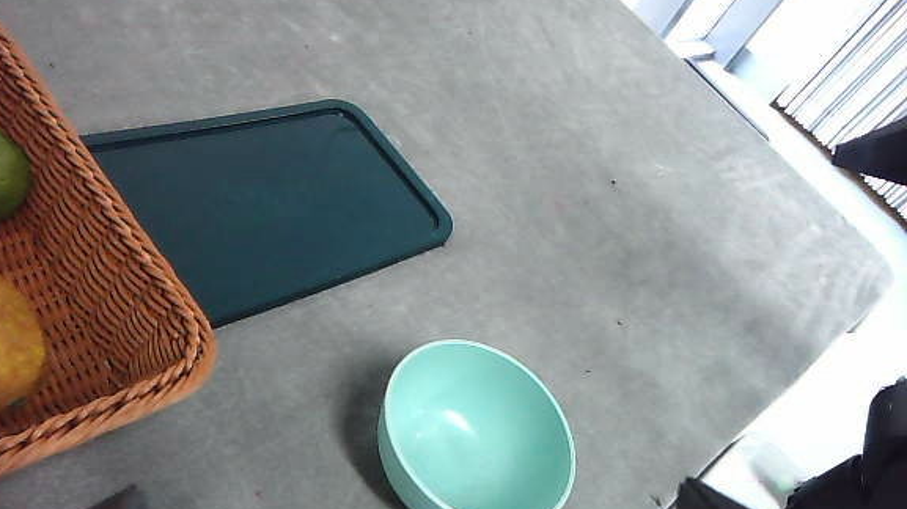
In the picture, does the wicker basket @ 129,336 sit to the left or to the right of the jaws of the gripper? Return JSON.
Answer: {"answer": "left"}
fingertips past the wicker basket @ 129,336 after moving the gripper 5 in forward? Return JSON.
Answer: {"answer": false}
